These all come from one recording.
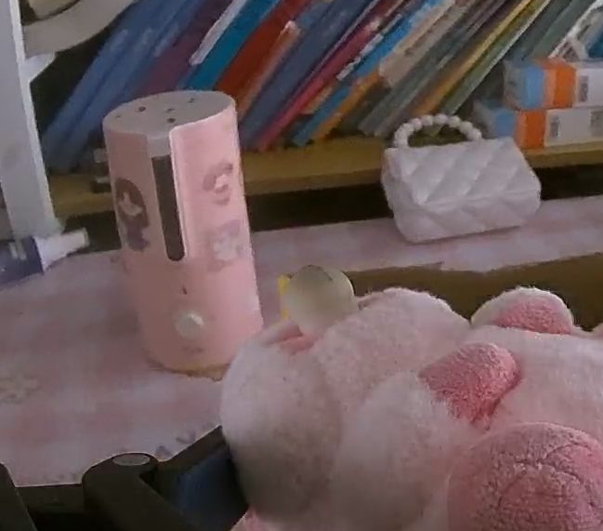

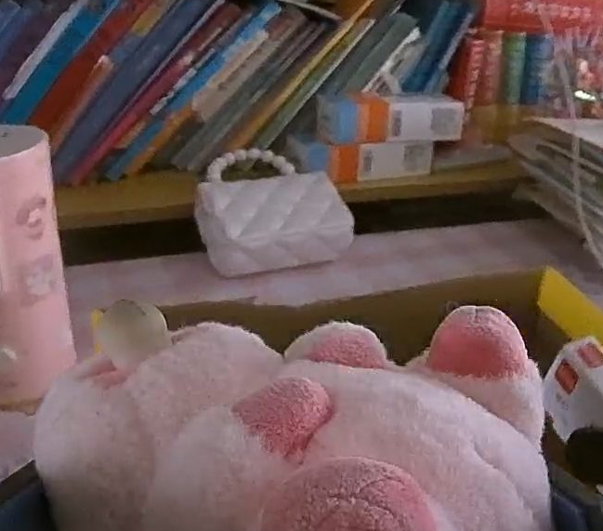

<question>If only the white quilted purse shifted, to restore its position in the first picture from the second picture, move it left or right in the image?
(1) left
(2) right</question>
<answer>(2) right</answer>
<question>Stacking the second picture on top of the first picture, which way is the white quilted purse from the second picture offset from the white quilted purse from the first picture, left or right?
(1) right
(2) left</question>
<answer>(2) left</answer>
